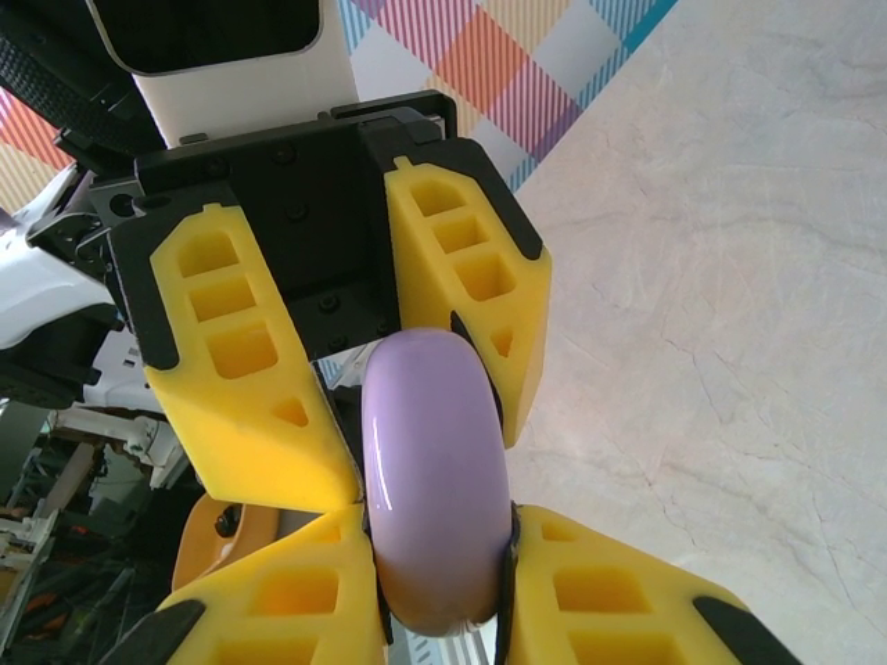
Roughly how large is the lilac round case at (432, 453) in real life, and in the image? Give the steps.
Real size ~ 4.4 cm
Edges: (418, 328), (454, 633)
Size in the image = sqrt((454 - 418)**2 + (633 - 328)**2) = 307 px
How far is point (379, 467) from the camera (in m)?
0.073
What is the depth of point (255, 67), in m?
0.128
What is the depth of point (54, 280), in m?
0.292
